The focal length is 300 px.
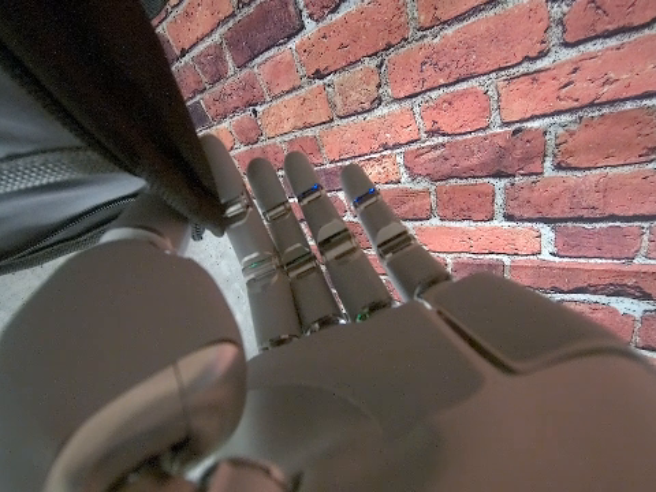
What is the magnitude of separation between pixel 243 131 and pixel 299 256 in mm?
659

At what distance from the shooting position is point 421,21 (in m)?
0.415

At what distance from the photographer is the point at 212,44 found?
1.952 feet

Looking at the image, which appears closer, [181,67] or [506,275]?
[506,275]

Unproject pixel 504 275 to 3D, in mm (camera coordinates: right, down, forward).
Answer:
(304, 48, 580)

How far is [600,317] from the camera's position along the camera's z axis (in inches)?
21.07

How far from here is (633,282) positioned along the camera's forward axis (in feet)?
1.616

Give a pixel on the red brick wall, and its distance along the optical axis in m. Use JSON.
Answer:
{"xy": [514, 111], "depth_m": 0.443}

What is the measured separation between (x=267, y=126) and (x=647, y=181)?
583mm

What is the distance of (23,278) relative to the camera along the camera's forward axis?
25.68 inches

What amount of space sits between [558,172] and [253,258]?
488 mm

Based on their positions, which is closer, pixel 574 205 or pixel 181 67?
pixel 574 205

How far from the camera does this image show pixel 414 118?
49.6 cm

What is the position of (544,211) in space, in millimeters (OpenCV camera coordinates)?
(308, -46, 489)

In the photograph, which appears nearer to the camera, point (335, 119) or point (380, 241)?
point (380, 241)

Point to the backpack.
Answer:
(21,123)

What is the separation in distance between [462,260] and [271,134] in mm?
451

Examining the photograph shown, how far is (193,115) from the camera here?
2.463ft

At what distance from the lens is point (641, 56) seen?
14.32 inches
